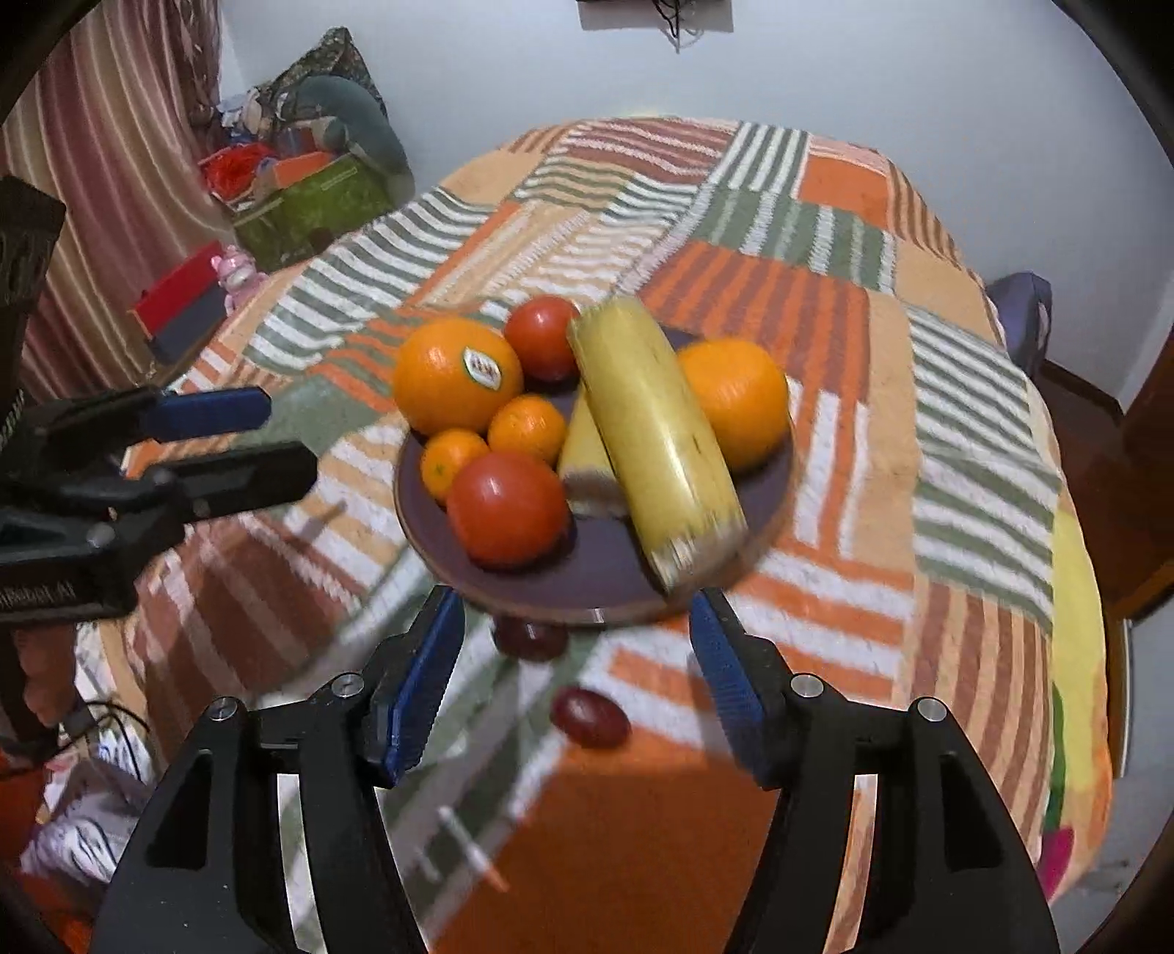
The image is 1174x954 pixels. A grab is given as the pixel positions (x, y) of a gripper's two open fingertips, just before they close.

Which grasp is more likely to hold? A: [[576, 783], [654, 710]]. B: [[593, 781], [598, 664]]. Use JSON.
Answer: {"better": "B", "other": "slips"}

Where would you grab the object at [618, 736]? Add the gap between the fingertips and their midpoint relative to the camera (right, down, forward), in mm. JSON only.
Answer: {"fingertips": [[550, 762], [632, 680]], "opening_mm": 41, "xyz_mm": [6, 81, 142]}

